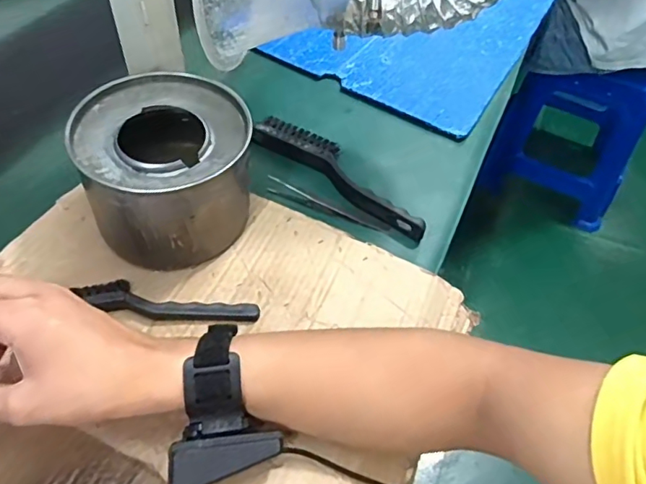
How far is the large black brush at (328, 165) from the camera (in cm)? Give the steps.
Opposite edges: (257, 123), (425, 231)
Physical span across the line of sight ≈ 21.0 cm
Apparent span = √((425 − 257)² + (231 − 123)²) = 200 px
Focal length ≈ 520 px
Distance = focal length × physical span / apparent span = 520 × 21.0 / 200 = 54.6 cm
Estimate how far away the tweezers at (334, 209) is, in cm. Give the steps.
Opposite edges: (268, 179), (388, 231)
Physical span across the line of sight ≈ 13.1 cm
Apparent span = √((388 − 268)² + (231 − 179)²) = 131 px
Distance = focal length × physical span / apparent span = 520 × 13.1 / 131 = 52.0 cm
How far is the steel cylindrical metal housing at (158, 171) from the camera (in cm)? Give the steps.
Opposite edges: (159, 71), (158, 271)
Physical span across the line of sight ≈ 17.6 cm
Apparent span = √((159 − 158)² + (271 − 71)²) = 200 px
Distance = focal length × physical span / apparent span = 520 × 17.6 / 200 = 45.8 cm
